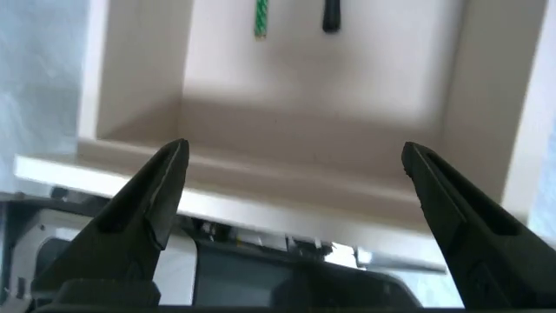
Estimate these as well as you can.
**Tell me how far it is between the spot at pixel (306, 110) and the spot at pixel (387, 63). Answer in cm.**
~11.0 cm

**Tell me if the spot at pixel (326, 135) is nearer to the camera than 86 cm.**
yep

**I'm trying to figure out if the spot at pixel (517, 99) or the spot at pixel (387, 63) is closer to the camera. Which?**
the spot at pixel (517, 99)

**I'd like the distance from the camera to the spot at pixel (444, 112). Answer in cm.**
~32.6 cm

